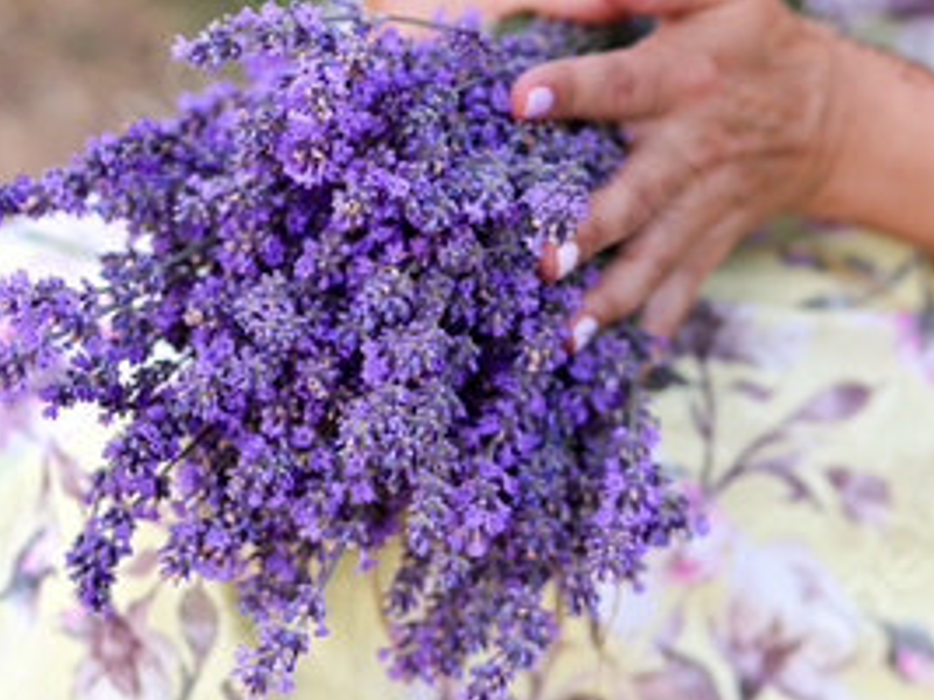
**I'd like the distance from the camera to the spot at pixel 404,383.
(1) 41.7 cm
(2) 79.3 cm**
(2) 79.3 cm

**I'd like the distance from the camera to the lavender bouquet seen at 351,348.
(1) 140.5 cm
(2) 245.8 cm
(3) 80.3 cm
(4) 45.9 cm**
(3) 80.3 cm

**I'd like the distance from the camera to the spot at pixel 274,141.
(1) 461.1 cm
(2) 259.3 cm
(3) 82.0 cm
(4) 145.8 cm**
(3) 82.0 cm

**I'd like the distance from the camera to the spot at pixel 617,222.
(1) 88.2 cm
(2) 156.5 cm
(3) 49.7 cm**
(1) 88.2 cm

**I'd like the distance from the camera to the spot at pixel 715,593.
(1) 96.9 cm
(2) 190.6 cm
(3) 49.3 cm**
(1) 96.9 cm

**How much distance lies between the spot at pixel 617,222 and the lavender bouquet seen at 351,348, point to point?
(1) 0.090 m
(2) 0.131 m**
(2) 0.131 m

